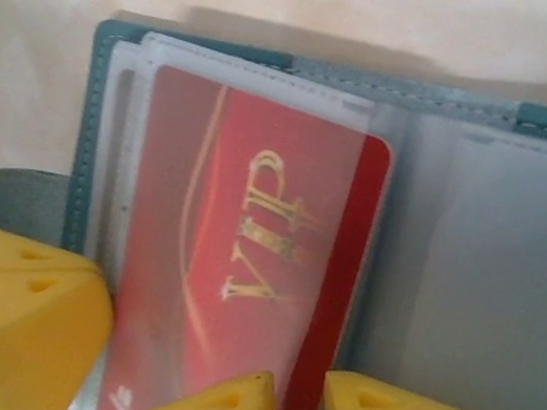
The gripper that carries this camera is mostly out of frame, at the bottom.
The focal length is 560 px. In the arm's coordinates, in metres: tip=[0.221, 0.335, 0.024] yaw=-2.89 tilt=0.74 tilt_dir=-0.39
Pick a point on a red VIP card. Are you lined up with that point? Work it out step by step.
Red VIP card: pixel (258, 195)
Where the gripper would land if it went straight down: (301, 398)
Offset right in the picture ~ -0.008 m
Offset up in the picture ~ 0.034 m
Picture right, in the arm's axes = (cos(yaw), sin(yaw)) = (cos(-2.89), sin(-2.89)) = (-0.969, -0.249)
Picture up, in the arm's axes = (-sin(yaw), cos(yaw)) = (0.249, -0.969)
Move = offset right * picture right + offset up * picture up = -0.008 * (-0.969, -0.249) + 0.034 * (0.249, -0.969) = (0.016, -0.031) m
Goal = tip + move = (0.221, 0.335) + (0.016, -0.031) = (0.237, 0.304) m
Length of the move = sqrt(0.016**2 + (-0.031)**2) = 0.035 m
Lined up (within 0.02 m)? 0.035 >= 0.02, so no
